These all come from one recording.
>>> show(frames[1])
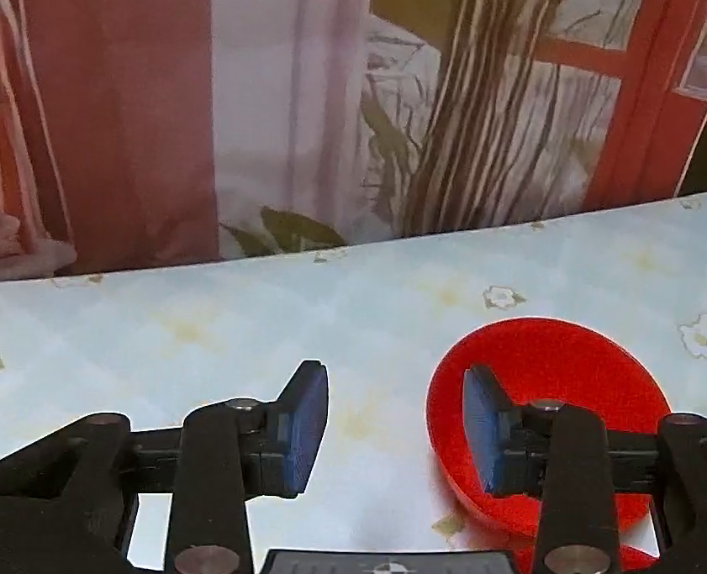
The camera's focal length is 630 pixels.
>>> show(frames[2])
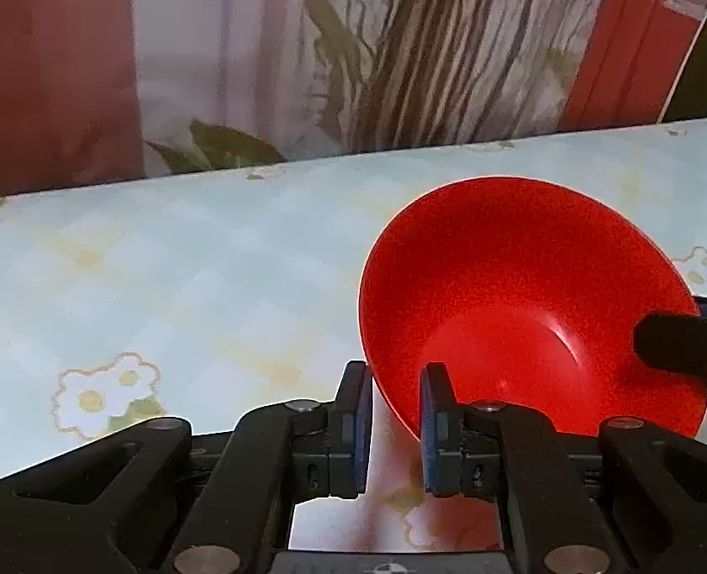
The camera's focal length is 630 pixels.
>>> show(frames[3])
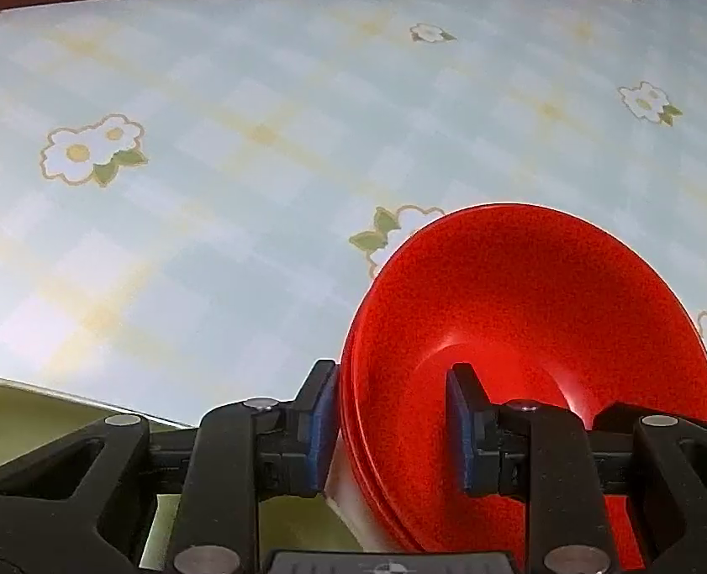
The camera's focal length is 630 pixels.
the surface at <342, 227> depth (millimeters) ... 255
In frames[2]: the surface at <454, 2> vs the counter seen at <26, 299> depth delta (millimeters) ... 84
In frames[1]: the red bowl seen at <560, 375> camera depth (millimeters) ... 311
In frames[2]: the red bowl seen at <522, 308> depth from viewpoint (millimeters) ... 231
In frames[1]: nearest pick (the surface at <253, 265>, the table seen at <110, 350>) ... table seen at <110, 350>
